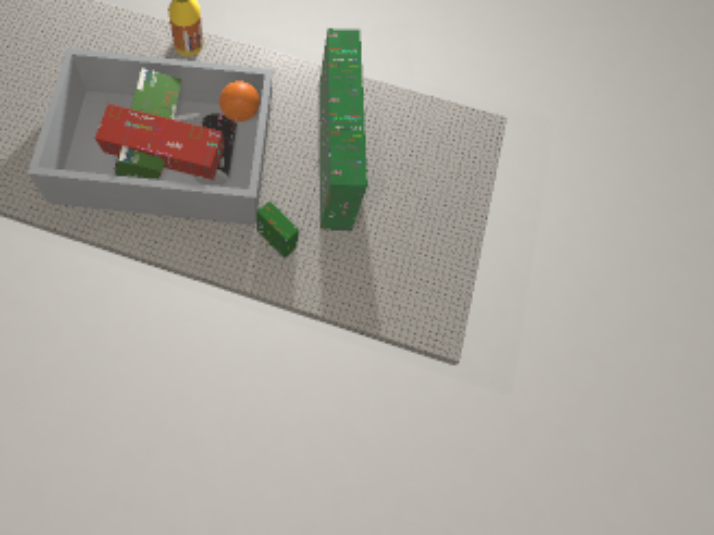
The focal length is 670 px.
**Question:** Please estimate how far the bottle at (186, 22) lies from the box at (162, 140).
**Answer:** roughly 281 mm

**Question:** Does point (649, 120) or the box at (162, 140) sit farther from the camera?
**Answer:** point (649, 120)

**Question:** I need the actual distance from point (649, 120) to point (207, 175), not the on-screen one.
**Answer:** roughly 1936 mm

